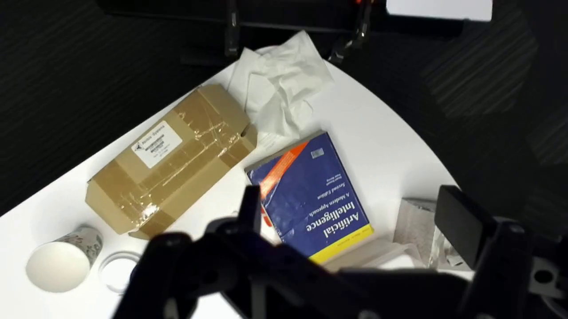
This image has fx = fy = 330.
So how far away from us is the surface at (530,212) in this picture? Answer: Around 71.7 inches
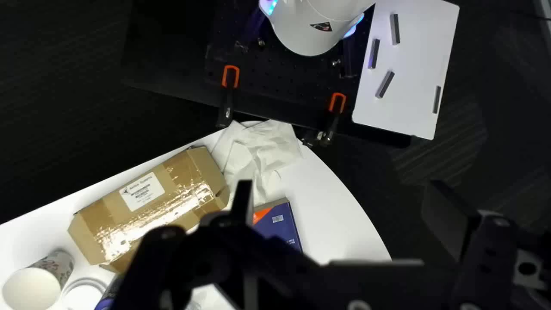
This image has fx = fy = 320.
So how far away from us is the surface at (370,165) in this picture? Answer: Around 69.0 inches
